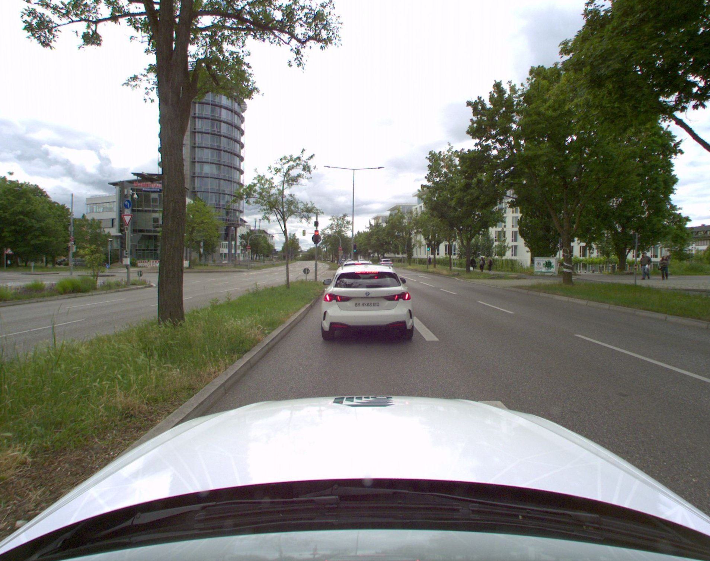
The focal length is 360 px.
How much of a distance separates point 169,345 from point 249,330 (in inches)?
59.8

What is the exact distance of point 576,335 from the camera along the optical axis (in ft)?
23.5

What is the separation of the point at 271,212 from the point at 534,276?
830 inches

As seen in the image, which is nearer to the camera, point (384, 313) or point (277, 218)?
point (384, 313)

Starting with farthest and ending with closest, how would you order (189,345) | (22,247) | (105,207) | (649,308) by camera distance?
1. (105,207)
2. (22,247)
3. (649,308)
4. (189,345)

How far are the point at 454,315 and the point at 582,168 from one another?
39.3ft

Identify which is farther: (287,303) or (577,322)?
(287,303)

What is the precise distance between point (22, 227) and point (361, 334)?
5980 centimetres

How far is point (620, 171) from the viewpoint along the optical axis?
15.1 meters

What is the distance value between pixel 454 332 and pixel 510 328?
4.49 ft

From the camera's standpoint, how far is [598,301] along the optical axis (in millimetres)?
11401

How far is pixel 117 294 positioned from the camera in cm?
1899

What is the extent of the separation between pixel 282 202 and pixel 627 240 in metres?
29.5

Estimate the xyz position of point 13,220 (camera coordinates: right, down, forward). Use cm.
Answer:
(-4472, -777, 4731)

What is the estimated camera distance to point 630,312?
32.4ft

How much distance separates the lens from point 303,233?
57.7 m

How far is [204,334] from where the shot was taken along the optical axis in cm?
575

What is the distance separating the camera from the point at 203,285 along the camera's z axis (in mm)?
24673

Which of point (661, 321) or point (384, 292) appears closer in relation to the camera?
point (384, 292)

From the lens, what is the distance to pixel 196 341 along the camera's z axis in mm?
5696

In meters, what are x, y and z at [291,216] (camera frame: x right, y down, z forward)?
(-2.66, -2.66, 14.91)

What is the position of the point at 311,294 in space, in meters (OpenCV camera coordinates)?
(-1.68, 0.51, 14.02)

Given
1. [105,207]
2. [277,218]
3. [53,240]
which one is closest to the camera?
[277,218]
